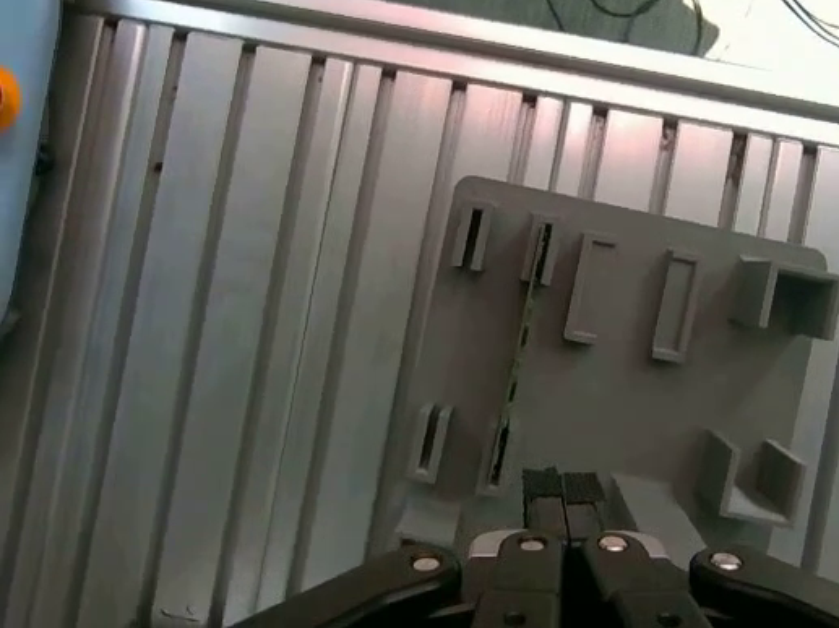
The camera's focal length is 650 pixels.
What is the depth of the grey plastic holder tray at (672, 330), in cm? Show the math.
True span ~ 20.5 cm
Opposite edges: (418, 361), (788, 439)
Apparent span = sqrt((788 - 418)**2 + (439 - 361)**2) = 378 px
Distance from the camera = focal length * true span / apparent span = 650 * 20.5 / 378 = 35.3 cm
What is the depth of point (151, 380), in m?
0.354
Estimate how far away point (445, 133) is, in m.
0.363
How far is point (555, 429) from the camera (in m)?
0.347
